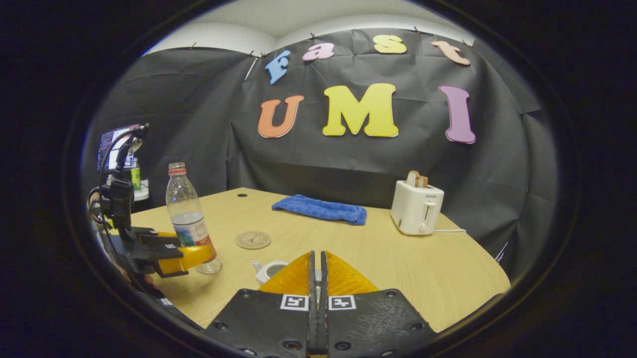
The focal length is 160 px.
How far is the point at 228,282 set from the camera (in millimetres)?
204

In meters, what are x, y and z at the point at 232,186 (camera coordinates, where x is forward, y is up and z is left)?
(1.095, 0.069, 0.604)

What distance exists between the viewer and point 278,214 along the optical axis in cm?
56.3

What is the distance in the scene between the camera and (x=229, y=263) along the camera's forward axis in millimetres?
256

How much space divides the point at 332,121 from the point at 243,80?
3.509 ft

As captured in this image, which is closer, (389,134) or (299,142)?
(389,134)

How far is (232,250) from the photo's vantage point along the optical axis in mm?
303

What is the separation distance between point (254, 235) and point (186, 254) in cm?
23.8

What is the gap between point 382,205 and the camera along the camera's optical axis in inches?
26.01

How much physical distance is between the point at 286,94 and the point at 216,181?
856 millimetres

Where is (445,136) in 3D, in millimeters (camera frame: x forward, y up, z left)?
(428, 243, -482)

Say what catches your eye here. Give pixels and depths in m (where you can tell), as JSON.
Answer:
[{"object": "blue cloth", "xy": [321, 209], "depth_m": 0.591}, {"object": "screen", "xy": [117, 146]}, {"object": "round coaster", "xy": [253, 239], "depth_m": 0.358}, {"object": "white toaster", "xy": [415, 206], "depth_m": 0.380}, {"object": "bottle", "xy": [186, 214], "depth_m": 0.177}, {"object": "teapot", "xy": [268, 271], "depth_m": 0.187}]

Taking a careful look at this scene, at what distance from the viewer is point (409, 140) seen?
0.521m

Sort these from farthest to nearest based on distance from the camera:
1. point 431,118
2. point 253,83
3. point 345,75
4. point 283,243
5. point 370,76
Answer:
point 253,83 → point 345,75 → point 370,76 → point 431,118 → point 283,243

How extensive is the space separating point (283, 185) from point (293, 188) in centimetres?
6.4

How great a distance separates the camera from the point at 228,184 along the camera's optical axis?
1.122 metres

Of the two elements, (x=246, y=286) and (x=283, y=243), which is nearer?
(x=246, y=286)

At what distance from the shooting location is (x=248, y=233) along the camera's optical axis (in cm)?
38.6
